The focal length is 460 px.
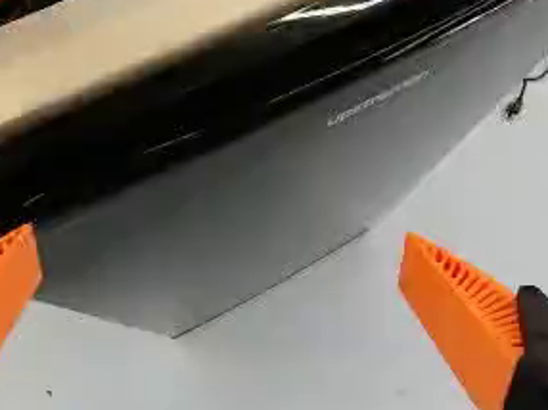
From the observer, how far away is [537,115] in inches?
45.88

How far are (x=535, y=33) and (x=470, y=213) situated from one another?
0.790m

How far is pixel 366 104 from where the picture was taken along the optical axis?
10.86 inches

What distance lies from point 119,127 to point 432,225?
957 mm

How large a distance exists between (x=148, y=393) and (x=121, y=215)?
752 mm

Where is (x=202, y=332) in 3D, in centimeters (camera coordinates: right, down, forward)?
(-14.2, 24.6, 92.8)

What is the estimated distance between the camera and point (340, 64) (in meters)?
0.228

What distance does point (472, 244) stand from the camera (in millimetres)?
1051

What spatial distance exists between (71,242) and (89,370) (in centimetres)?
76.2

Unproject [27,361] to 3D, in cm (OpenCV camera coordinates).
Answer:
(-47.1, 29.8, 87.6)

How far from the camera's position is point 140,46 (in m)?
0.194

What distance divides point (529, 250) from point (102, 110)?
3.507 ft

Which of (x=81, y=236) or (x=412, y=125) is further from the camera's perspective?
(x=412, y=125)

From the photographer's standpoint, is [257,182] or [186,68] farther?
[257,182]

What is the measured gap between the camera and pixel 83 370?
34.70 inches

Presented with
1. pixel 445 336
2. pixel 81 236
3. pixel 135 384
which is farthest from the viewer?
pixel 135 384

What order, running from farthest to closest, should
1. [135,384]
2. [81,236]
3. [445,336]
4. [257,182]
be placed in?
[135,384] → [257,182] → [81,236] → [445,336]

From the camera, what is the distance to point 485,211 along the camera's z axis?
1.075m

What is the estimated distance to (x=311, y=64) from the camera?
0.221 m

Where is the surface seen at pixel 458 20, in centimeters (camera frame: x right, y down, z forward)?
(9.9, -10.0, 24.8)

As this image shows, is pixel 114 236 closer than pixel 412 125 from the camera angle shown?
Yes

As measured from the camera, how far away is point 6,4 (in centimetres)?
19.8

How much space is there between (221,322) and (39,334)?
0.356 metres
